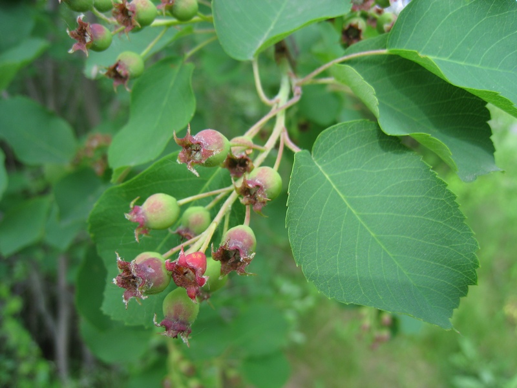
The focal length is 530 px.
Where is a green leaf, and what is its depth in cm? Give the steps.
Location: (379, 226)
Endpoints: (307, 152), (455, 307)
Size in the image = √((455 - 307)² + (307 - 152)²) = 214 px
Actual size ≈ 4.6 cm
Depth = focal length · actual size / size in the image = 530 · 4.6 / 214 = 11.4 cm
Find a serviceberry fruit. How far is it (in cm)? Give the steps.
Location: (178, 315)
Endpoints: (176, 337), (179, 288)
Size in the image = √((179 - 176)² + (337 - 288)²) = 49 px
Actual size ≈ 1.0 cm
Depth = focal length · actual size / size in the image = 530 · 1.0 / 49 = 10.8 cm
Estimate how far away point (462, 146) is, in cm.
13.1
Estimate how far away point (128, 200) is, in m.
0.134
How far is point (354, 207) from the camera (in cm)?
11.9
